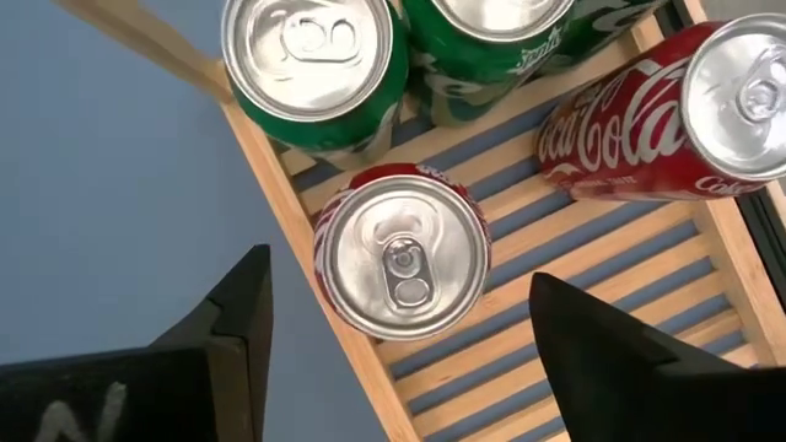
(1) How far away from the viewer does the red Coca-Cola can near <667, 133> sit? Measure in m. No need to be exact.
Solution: around 0.13 m
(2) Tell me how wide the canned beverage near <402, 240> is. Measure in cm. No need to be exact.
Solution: around 5 cm
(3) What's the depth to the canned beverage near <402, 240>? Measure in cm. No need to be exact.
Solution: around 12 cm
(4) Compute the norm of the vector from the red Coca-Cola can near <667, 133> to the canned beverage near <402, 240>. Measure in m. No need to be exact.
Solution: around 0.09 m
